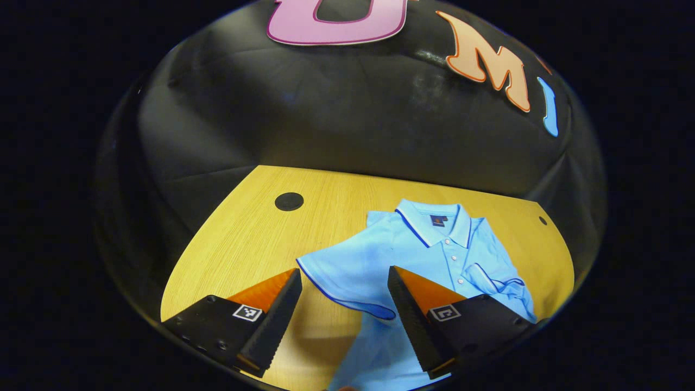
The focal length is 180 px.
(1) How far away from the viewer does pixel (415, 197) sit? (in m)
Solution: That's 0.339 meters.
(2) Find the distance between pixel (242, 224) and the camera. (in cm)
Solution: Roughly 23.2 centimeters.
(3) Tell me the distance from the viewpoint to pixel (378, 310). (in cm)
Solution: Its depth is about 14.6 centimeters.
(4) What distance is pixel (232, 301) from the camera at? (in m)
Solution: Looks like 0.067 meters.
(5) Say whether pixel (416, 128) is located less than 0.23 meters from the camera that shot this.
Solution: No
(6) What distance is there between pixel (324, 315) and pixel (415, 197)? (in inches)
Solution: It comes to 11.5 inches.
